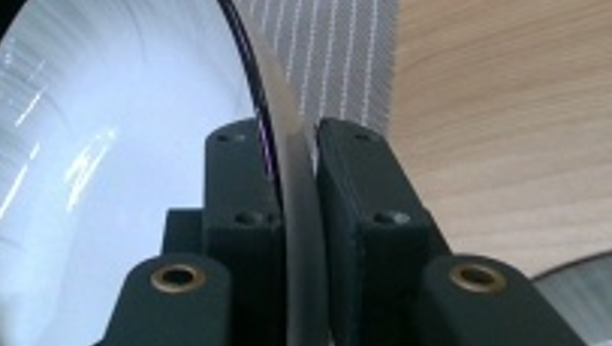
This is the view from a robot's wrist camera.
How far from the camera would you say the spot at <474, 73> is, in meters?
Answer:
approx. 0.27 meters
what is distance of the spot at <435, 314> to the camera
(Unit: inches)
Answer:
approx. 3 inches
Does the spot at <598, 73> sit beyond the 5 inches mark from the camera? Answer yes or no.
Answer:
yes
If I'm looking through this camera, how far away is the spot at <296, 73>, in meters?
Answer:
approx. 0.33 meters
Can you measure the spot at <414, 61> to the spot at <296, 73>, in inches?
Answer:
approx. 3 inches
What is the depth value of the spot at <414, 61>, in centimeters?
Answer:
approx. 29 centimeters
